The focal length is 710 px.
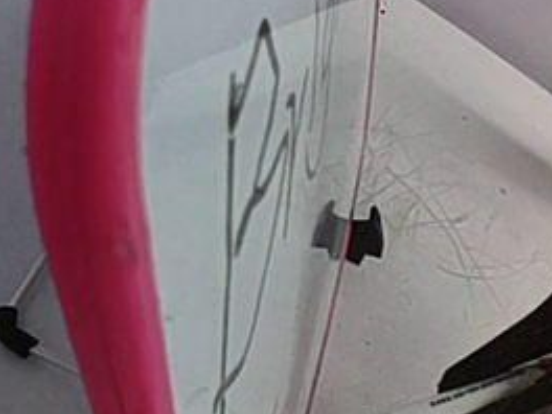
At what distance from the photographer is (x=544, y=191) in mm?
590

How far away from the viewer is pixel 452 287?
0.458 m

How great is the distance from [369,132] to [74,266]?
1.595 feet

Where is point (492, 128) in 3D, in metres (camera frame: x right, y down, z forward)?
(0.194, -0.067, 0.615)

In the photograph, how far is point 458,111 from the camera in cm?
60.7

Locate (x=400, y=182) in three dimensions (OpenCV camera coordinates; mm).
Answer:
(88, -16, 501)

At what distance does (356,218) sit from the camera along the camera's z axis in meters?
0.455

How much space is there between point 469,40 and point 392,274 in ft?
1.217

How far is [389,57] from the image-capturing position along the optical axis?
60.8 centimetres

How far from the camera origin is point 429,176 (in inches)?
20.58

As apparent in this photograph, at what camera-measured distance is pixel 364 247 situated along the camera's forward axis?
422 millimetres

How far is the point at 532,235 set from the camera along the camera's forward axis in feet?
1.775

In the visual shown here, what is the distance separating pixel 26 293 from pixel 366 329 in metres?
0.191

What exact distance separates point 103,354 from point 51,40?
1.02 inches

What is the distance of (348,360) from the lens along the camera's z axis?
381 millimetres

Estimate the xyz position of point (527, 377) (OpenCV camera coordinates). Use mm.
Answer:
(73, 49, 193)
